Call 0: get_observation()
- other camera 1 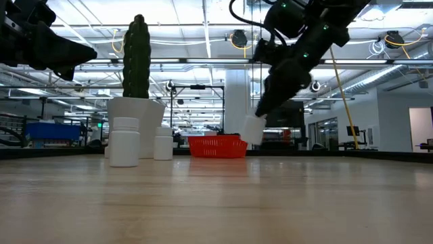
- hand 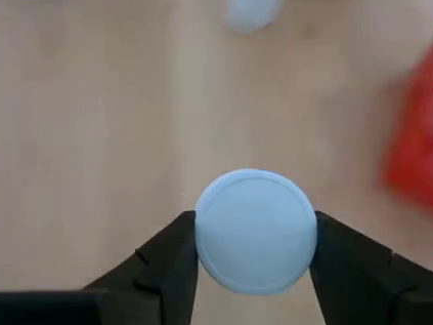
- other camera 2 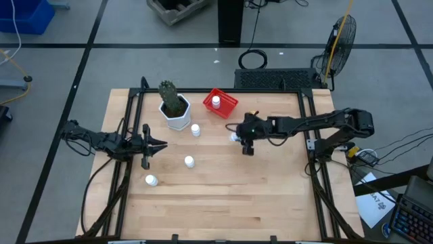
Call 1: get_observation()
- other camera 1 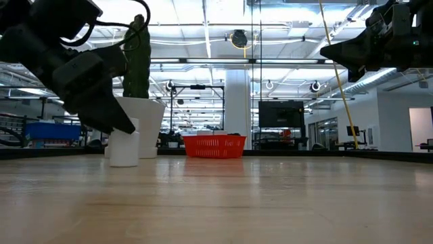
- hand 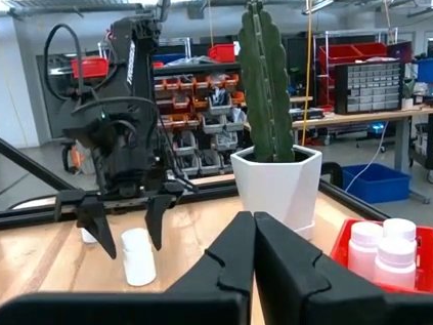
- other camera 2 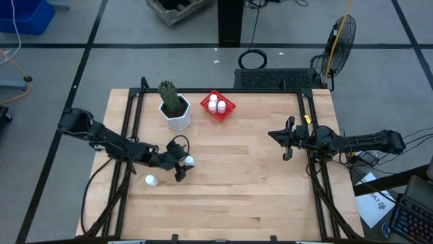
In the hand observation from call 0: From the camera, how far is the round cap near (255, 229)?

88 mm

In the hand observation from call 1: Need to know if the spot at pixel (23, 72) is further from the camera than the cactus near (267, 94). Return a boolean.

true

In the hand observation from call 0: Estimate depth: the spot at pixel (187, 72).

242 mm

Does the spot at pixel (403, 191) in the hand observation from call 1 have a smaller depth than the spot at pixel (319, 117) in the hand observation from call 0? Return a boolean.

false

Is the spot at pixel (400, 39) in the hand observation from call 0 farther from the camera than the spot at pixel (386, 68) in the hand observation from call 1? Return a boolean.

false

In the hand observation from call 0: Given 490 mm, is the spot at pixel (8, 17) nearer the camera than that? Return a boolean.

true

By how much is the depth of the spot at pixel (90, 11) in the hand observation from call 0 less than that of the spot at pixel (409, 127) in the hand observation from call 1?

2680 mm

